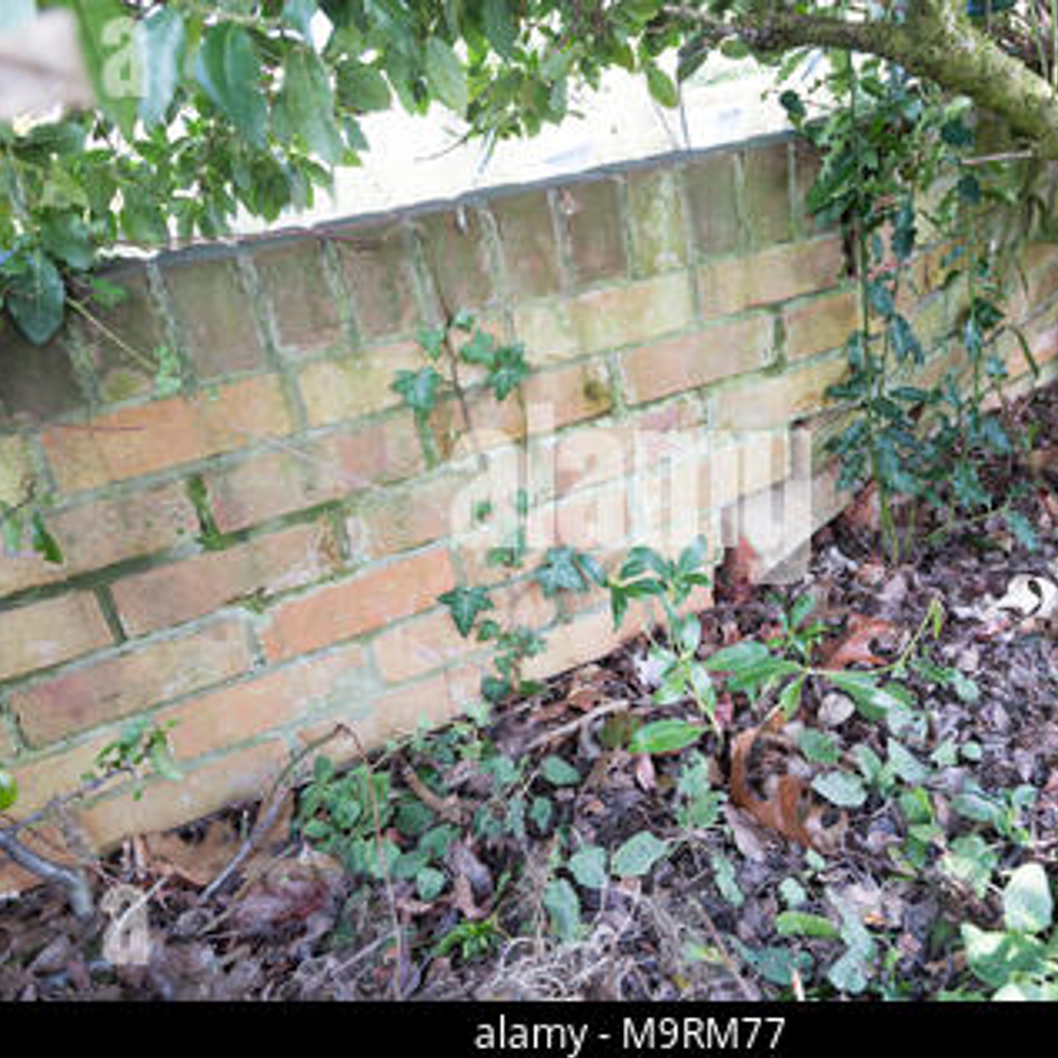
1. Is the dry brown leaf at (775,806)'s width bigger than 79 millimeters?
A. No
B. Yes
A
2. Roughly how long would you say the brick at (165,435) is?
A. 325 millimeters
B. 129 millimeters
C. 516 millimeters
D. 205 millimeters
D
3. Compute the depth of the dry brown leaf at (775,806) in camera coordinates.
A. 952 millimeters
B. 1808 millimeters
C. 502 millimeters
A
